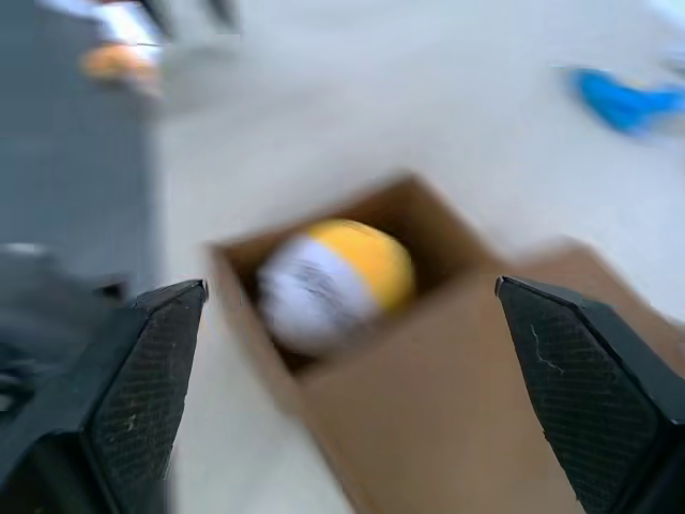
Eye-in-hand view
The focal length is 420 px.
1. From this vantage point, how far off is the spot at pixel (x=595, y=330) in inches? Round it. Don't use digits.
Three inches.
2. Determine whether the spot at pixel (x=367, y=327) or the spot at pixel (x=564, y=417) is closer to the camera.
The spot at pixel (x=564, y=417).
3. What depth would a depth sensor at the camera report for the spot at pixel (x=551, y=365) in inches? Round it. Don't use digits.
Three inches.
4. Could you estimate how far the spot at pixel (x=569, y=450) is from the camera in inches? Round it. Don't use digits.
Three inches.
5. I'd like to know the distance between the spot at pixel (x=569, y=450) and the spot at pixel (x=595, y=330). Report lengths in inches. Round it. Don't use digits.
One inch.
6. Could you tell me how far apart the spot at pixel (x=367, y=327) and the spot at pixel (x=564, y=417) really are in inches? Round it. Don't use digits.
Six inches.
